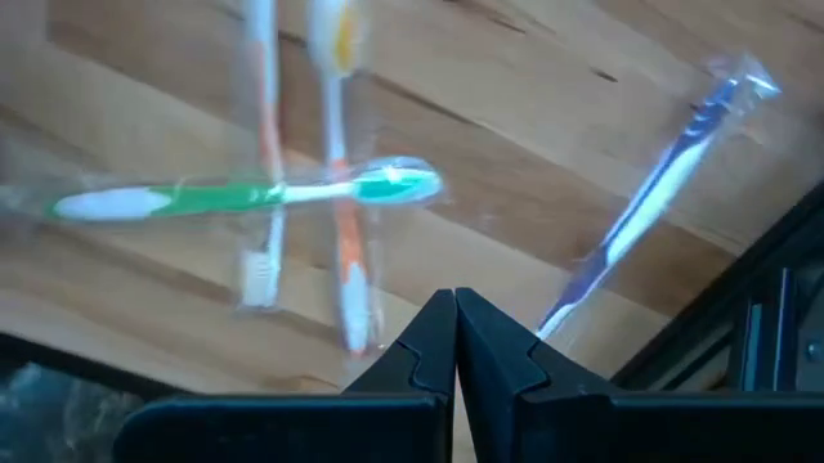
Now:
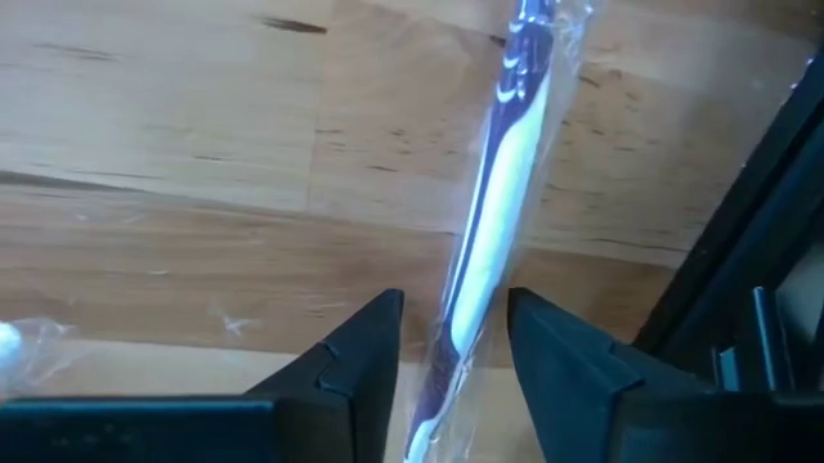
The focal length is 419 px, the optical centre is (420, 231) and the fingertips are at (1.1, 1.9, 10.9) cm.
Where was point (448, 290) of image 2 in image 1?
[610, 230]
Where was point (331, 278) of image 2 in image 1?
[551, 204]
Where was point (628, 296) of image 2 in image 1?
[701, 265]
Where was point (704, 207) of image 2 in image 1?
[768, 220]
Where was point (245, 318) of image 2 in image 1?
[494, 214]
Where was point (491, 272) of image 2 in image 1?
[639, 230]
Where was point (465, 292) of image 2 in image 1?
[619, 231]
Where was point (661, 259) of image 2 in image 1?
[730, 247]
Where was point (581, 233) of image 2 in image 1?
[692, 218]
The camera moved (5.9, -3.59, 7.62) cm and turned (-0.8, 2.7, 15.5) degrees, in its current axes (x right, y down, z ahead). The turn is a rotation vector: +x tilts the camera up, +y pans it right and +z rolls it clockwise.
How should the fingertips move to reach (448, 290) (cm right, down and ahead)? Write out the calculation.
Same point in image 1: (610, 230)
Lens distortion: small
With the camera's turn undone = (610, 230) rotated by (0.8, -2.7, -15.5) degrees = (579, 177)
Parallax in x = 579 - 448 = 131 px
Pixels from centre = 579 - 420 = 159 px
Depth = (focal length · move right - pixels from centre · move ahead) / parallax = (419 · 5.9 - 159 · 7.62) / 131 = (2472.1 - 1211.58) / 131 = 1260.52 / 131 = 9.6 cm
Right of the camera = (x - centre x) · depth / focal length = (448 - 420) · 9.6 / 419 = 0.6 cm
Down from the camera = (y - centre y) · depth / focal length = (290 - 231) · 9.6 / 419 = 1.4 cm
From the fingertips = (right, down, depth) - fingertips = (0.6, 1.4, 9.6) - (1.1, 1.9, 10.9) = (-0.5, -0.5, -1.3) cm
Would closing now pinch that exact spot? yes
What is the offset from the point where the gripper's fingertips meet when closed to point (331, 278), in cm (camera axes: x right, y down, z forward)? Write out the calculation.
Same point in image 1: (551, 204)
Lens distortion: small
With the camera's turn undone = (551, 204) rotated by (0.8, -2.7, -15.5) degrees = (517, 168)
Parallax in x = 517 - 331 = 186 px
Pixels from centre = 517 - 420 = 97 px
Depth = (focal length · move right - pixels from centre · move ahead) / parallax = (419 · 5.9 - 97 · 7.62) / 186 = (2472.1 - 739.14) / 186 = 1732.96 / 186 = 9.3 cm
Right of the camera = (x - centre x) · depth / focal length = (331 - 420) · 9.3 / 419 = -2.0 cm
Down from the camera = (y - centre y) · depth / focal length = (278 - 231) · 9.3 / 419 = 1.0 cm
From the fingertips = (right, down, depth) - fingertips = (-2.0, 1.0, 9.3) - (1.1, 1.9, 10.9) = (-3.1, -0.9, -1.6) cm
Would closing now pinch that exact spot? maybe
